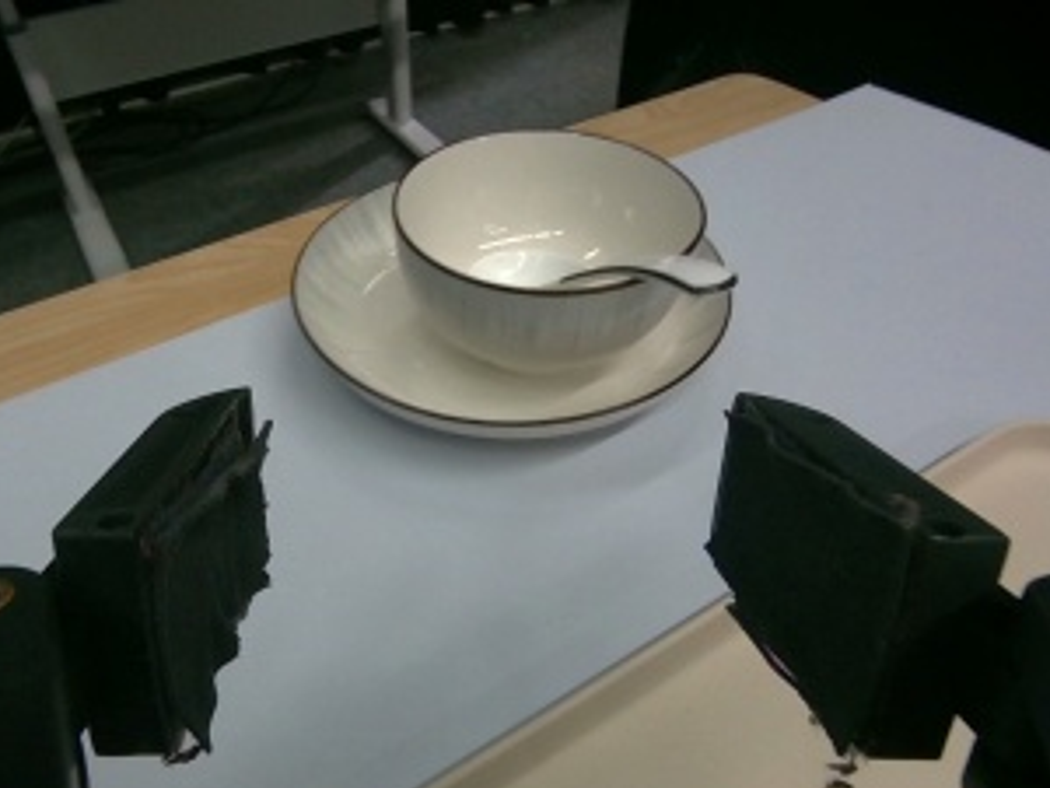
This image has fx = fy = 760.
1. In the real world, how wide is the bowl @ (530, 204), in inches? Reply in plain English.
The width across the bowl @ (530, 204) works out to 4.3in.
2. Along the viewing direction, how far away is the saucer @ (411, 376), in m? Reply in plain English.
Seen from the camera, the saucer @ (411, 376) lies at a depth of 0.312m.
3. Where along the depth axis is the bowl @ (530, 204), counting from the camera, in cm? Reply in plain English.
The bowl @ (530, 204) has a depth from the camera of 32.7cm.
